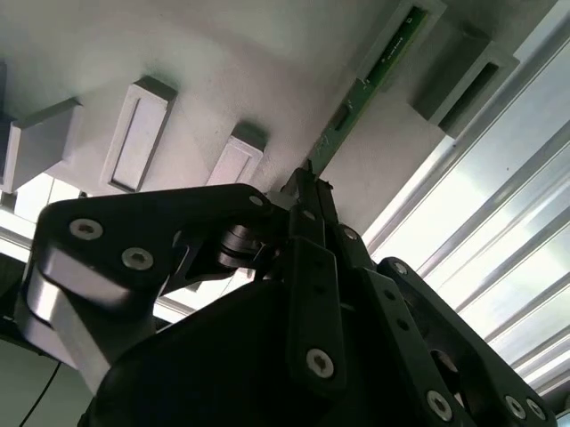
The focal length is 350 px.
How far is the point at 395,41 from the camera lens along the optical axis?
0.419ft

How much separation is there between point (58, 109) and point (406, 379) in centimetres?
17.2

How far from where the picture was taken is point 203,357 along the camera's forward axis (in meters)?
0.06

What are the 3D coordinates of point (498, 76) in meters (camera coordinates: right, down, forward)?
(0.081, -0.051, 0.131)

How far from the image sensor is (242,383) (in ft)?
0.21

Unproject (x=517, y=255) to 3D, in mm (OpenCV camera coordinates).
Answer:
(141, 27, 211)

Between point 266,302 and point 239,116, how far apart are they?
4.24 inches

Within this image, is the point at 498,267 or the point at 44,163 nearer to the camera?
the point at 44,163

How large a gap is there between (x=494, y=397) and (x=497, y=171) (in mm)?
137

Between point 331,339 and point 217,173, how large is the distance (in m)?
0.12

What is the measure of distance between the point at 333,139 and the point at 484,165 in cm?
8.7

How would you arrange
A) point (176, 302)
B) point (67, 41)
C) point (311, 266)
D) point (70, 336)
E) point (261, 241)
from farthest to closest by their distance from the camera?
point (176, 302), point (67, 41), point (261, 241), point (311, 266), point (70, 336)

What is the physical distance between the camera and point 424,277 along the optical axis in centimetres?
22.3

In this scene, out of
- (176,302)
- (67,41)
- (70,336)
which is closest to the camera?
(70,336)

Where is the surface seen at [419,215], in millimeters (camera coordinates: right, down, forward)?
(77, 3, 200)

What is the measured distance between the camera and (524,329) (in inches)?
9.57

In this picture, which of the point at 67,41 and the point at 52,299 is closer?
the point at 52,299

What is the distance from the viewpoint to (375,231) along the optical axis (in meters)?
0.21

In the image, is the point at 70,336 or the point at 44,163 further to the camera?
the point at 44,163

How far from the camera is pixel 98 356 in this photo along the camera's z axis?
6.5 centimetres

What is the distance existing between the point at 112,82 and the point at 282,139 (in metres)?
0.08

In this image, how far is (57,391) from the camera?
1331mm

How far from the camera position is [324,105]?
0.535ft
